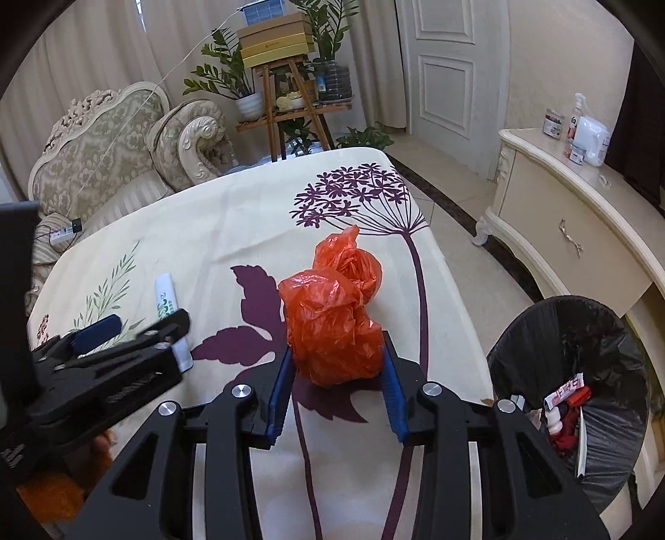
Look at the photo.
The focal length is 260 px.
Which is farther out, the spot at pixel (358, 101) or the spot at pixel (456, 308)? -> the spot at pixel (358, 101)
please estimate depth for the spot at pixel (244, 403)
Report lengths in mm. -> 70 mm
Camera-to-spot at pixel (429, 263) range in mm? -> 166 mm
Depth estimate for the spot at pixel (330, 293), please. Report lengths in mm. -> 101 mm
